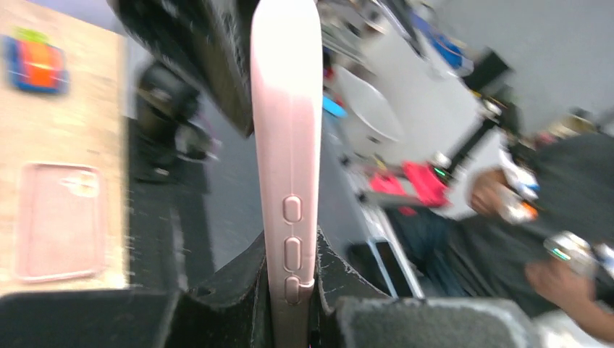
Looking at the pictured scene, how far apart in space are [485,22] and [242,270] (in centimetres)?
313.4

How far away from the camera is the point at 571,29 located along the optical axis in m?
2.144

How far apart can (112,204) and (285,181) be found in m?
0.435

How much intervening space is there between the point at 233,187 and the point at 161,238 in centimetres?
16.1

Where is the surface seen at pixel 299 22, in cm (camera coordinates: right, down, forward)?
(-0.2, -2.8, 5.6)

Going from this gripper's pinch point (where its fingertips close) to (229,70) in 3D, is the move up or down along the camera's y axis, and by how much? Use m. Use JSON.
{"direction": "up", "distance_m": 0.061}

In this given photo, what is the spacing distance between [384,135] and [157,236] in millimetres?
870

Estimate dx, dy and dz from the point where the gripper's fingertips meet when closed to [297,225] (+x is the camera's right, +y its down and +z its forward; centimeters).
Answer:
(0.5, -1.3, -7.5)

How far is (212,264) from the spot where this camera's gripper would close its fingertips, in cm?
33.9

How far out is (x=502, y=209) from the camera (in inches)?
34.19

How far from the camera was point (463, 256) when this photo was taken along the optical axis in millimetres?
909

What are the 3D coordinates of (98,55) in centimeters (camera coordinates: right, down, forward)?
(-38.0, -21.6, 54.9)

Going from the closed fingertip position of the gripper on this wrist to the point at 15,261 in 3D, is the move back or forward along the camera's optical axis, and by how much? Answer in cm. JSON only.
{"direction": "forward", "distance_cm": 17.1}

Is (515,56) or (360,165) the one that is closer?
(360,165)

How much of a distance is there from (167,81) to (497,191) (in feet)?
2.871

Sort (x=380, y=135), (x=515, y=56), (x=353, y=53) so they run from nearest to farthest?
(x=380, y=135)
(x=353, y=53)
(x=515, y=56)

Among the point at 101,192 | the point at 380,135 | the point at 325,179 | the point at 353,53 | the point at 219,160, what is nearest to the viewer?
the point at 101,192

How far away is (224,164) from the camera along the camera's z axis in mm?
572

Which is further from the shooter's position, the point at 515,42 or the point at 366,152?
the point at 515,42

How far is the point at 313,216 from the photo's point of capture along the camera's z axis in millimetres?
74

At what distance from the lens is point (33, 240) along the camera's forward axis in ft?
1.107

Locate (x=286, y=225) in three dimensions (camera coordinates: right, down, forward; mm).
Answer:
(-6, 11, 73)

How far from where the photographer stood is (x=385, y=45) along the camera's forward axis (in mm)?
2890

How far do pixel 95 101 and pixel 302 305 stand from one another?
55.1 centimetres

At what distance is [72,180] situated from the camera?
1.306 feet

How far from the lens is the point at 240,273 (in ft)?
0.278

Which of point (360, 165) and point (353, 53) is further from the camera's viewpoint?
point (353, 53)
